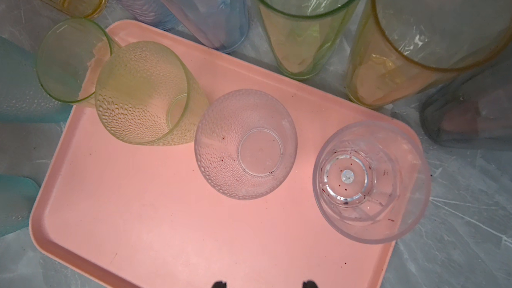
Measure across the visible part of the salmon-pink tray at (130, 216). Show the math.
Actual size ≈ 38.6 cm
Edges: (60, 141), (385, 266)
Size in the image = sqrt((385 - 60)^2 + (266 - 141)^2) = 348 px
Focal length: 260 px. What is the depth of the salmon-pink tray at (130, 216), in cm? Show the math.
Depth = focal length * actual size / size in the image = 260 * 38.6 / 348 = 28.8 cm
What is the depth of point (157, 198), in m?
0.295
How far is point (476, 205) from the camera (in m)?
0.267
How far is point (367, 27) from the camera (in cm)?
16.1
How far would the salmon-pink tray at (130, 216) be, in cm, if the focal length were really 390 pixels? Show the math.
Depth = focal length * actual size / size in the image = 390 * 38.6 / 348 = 43.3 cm
